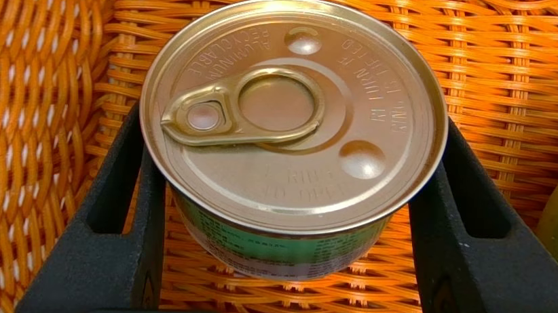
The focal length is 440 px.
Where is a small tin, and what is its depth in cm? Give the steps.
Position in the image: (294, 107)
Edges: (175, 35), (390, 215)
Apparent span = √((390 − 175)² + (215 − 35)²) = 280 px
Physical span ≈ 6.9 cm
Distance = focal length × physical span ÷ apparent span = 440 × 6.9 ÷ 280 = 10.8 cm
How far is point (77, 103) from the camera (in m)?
0.150
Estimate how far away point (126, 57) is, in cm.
15.9
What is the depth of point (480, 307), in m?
0.077
